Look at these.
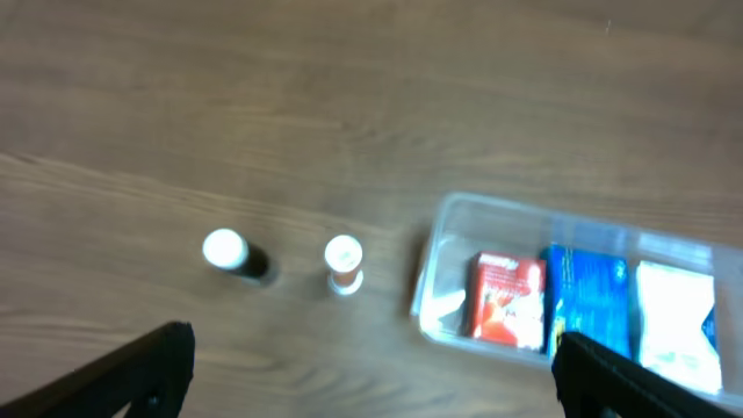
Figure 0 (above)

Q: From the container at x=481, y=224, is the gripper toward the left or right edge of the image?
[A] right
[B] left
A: [B] left
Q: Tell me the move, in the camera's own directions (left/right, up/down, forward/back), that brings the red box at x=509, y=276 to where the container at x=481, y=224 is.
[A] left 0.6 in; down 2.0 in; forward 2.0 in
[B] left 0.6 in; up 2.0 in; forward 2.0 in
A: [B] left 0.6 in; up 2.0 in; forward 2.0 in
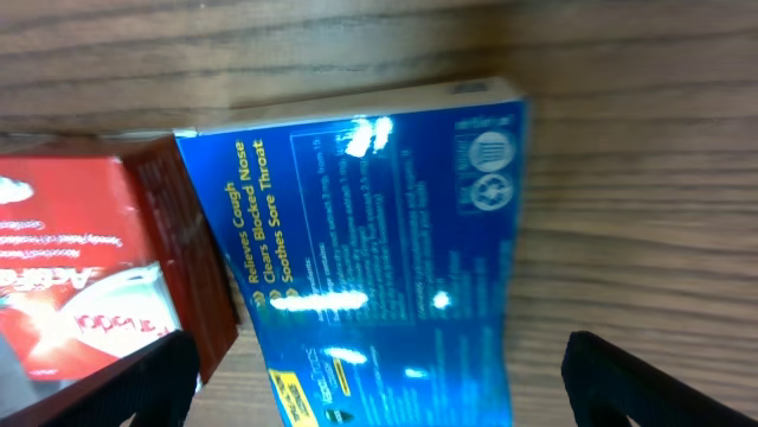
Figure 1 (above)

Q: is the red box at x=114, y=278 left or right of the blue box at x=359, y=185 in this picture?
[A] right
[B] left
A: [B] left
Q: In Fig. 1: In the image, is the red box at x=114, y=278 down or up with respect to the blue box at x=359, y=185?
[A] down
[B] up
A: [A] down
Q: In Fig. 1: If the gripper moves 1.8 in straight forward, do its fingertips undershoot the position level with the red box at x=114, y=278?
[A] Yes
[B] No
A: [B] No
